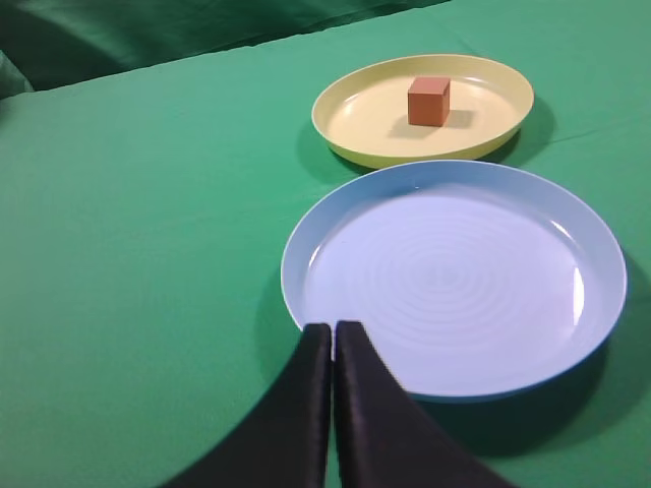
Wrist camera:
**The cube block at (428, 102) is the target. How far do I shift sideways and vertically to align? I need it in centimetres.**
right 9cm; up 2cm

**How far does the hand have to reach forward to get level with the cube block at (428, 102)? I need it in centimetres.**
36cm

**How far are the fingers' ends from the yellow plate at (357, 142)? I need it in centimetres.**
36cm

